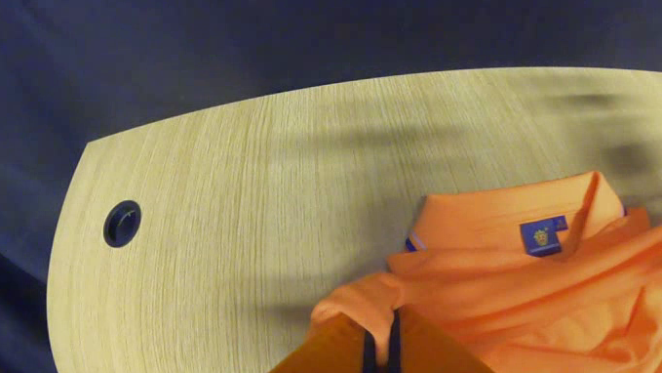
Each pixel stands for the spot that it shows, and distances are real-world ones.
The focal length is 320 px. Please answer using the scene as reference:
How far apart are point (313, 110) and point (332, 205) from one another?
0.12 m

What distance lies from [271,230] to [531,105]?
273 millimetres

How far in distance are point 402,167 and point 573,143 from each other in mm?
167

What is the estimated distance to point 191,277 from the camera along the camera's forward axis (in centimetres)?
22.7

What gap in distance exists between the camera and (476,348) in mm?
146

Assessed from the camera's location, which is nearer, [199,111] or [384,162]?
[384,162]

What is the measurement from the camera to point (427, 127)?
0.26 meters

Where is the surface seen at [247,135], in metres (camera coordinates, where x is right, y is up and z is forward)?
(-0.083, 0.056, 0.295)

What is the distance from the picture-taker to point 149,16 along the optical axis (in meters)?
0.20

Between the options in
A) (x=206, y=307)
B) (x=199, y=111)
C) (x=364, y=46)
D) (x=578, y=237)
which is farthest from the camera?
(x=199, y=111)

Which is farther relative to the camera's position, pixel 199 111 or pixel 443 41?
pixel 199 111

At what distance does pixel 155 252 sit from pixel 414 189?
0.768ft

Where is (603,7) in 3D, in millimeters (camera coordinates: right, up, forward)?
(279, 223, 181)

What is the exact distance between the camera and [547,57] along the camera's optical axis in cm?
26.5

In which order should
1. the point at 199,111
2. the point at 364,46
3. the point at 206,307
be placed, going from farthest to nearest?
the point at 199,111 > the point at 364,46 > the point at 206,307

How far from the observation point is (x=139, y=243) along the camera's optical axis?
25.4cm

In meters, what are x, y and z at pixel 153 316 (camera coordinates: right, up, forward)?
(-0.156, -0.123, 0.213)

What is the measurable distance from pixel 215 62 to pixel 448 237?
0.27 meters

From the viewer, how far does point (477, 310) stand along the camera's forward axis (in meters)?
0.16

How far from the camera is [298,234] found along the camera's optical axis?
230 mm

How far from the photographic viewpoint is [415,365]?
3.52 inches
